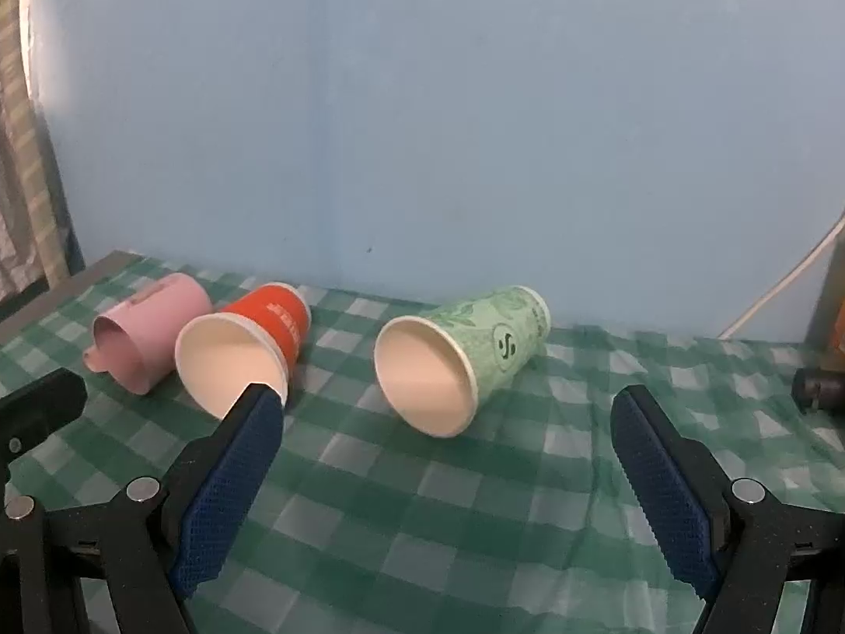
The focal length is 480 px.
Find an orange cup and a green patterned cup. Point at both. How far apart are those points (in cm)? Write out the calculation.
Orange cup: at (240, 345), depth ≈ 32.6 cm
Green patterned cup: at (438, 363), depth ≈ 32.1 cm
Gap across the image ≈ 14.6 cm
Depth gap = 32.6 - 32.1 = 0.5 cm
Distance = √(gap across the image² + depth gap²) = √(14.6² + 0.5²) = 14.6 cm
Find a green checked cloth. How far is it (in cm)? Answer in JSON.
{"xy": [469, 602], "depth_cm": 20.1}
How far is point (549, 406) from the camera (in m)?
0.345
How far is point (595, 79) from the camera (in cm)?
36.2
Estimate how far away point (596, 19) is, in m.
0.339
